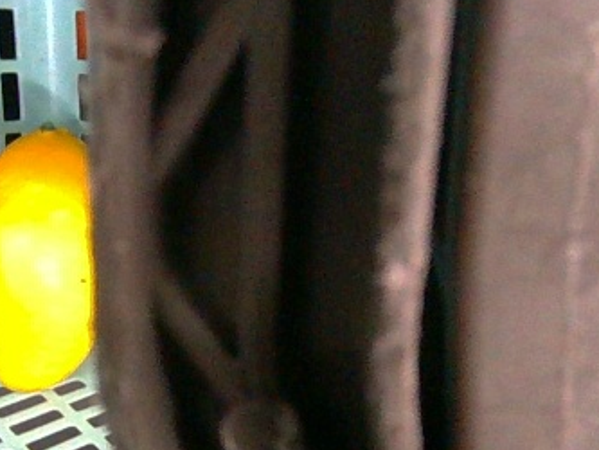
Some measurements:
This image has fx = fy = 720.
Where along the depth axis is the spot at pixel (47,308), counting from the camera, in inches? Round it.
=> Approximately 11in.
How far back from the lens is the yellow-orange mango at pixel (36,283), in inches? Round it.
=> About 11in from the camera.
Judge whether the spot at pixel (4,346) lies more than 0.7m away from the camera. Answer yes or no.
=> no
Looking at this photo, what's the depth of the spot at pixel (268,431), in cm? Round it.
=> Maybe 7cm.
